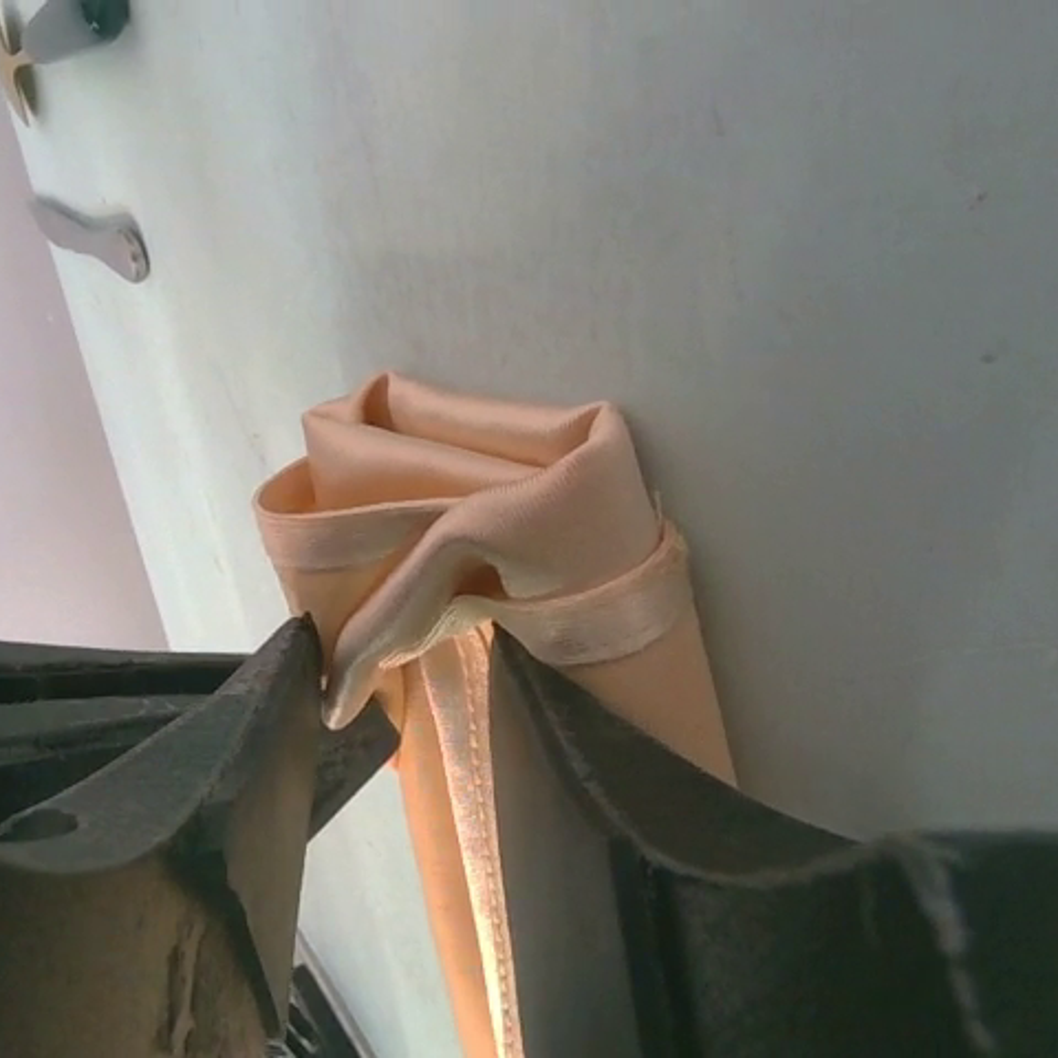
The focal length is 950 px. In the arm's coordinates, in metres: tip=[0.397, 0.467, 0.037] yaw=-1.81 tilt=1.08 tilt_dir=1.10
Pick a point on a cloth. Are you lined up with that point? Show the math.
Cloth: pixel (461, 519)
Going straight down, the gripper lands at: (403, 636)
Error right in the picture ≈ 0.016 m
Error up in the picture ≈ 0.035 m
Picture right, in the arm's axes = (cos(yaw), sin(yaw)) = (cos(-1.81), sin(-1.81)) = (-0.237, -0.972)
Picture up, in the arm's axes = (-sin(yaw), cos(yaw)) = (0.972, -0.237)
Move = error right × picture right + error up × picture up = 0.016 × (-0.237, -0.972) + 0.035 × (0.972, -0.237) = (0.030, -0.024) m
New position = tip + move = (0.397, 0.467) + (0.030, -0.024) = (0.427, 0.443) m
Length of the move = √(0.030² + (-0.024)²) = 0.038 m
Lined up (within 0.02 m)? 0.038 ≥ 0.02, so no
